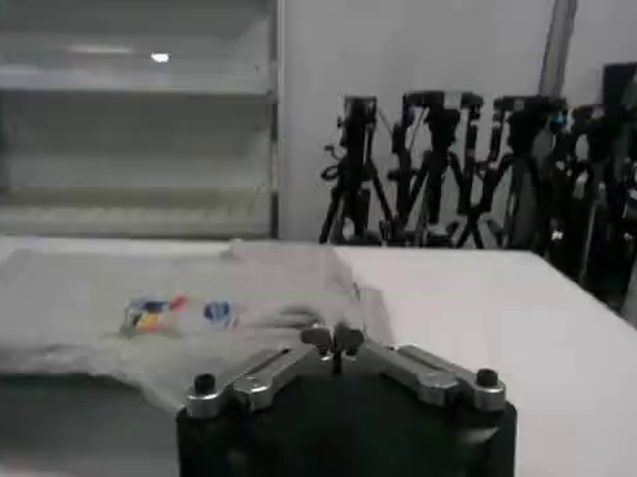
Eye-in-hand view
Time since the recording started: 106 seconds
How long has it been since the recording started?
It has been 106 seconds since the recording started.
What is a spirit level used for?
It is used to check whether a surface is perfectly horizontal or vertical.
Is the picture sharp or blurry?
It is rather blurry, with soft edges and little fine detail.
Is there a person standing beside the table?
No, nobody is visible in the photo.
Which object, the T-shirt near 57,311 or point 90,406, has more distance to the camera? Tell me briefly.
It would be the T-shirt near 57,311.
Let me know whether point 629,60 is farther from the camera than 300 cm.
nope
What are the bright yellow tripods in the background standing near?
They're black, not yellow, and stand near a pale wall.
